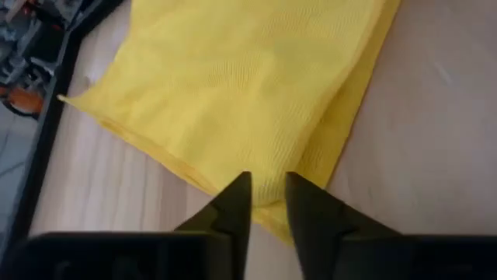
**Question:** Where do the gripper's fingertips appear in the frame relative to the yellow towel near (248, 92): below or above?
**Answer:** Below

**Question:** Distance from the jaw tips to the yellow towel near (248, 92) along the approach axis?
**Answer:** 2.6 inches

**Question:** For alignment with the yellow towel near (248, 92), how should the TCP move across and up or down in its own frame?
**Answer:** Left: 0.5 inches, then up: 1.2 inches

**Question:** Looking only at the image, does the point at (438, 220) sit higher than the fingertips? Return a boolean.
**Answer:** False

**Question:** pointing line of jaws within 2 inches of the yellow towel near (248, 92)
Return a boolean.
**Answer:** True

